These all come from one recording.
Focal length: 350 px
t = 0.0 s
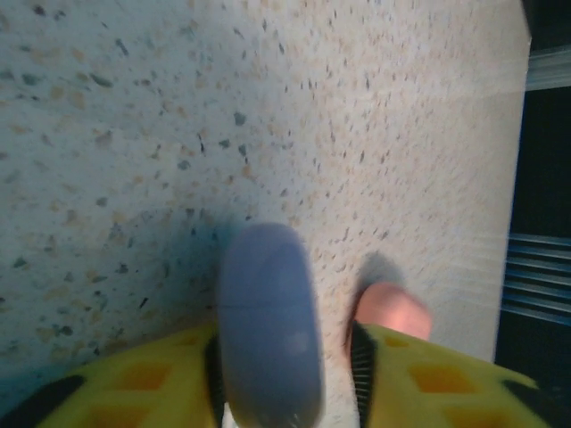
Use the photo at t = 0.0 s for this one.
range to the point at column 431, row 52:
205 mm
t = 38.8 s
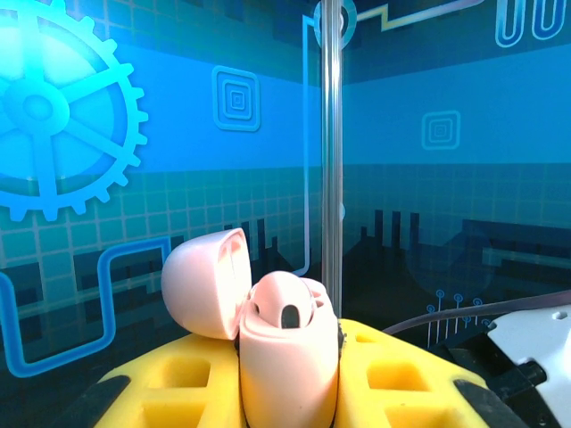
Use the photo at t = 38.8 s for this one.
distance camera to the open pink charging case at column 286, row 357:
66 mm
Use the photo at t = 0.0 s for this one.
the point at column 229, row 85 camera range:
95 mm
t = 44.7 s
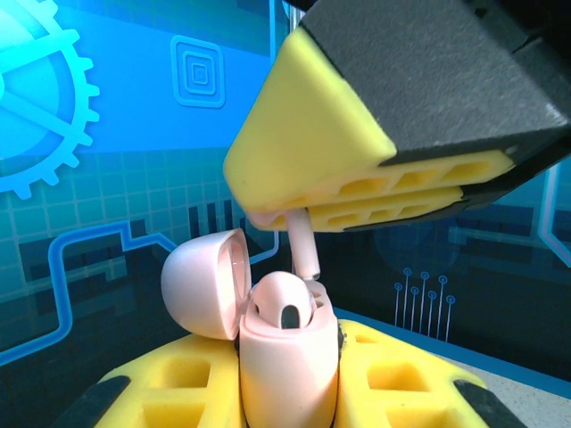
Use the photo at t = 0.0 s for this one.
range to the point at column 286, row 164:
116 mm
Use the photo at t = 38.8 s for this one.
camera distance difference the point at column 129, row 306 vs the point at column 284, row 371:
479 mm
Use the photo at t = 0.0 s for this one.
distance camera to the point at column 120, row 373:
69 mm
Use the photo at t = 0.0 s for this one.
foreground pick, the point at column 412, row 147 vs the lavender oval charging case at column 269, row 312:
the lavender oval charging case at column 269, row 312
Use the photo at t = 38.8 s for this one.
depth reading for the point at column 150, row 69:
543 mm
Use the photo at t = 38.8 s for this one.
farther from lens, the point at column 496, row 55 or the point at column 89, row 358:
the point at column 496, row 55
